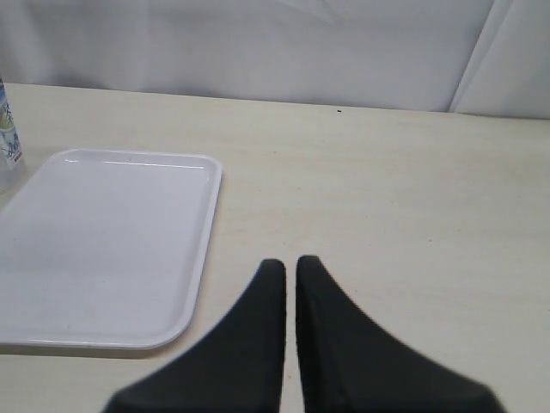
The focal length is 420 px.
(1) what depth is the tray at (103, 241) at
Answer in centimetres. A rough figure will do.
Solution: 40 centimetres
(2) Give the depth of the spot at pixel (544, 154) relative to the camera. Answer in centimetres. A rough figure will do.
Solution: 58 centimetres
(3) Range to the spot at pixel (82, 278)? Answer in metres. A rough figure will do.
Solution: 0.36 metres
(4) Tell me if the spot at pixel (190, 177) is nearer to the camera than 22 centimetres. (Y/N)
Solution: N
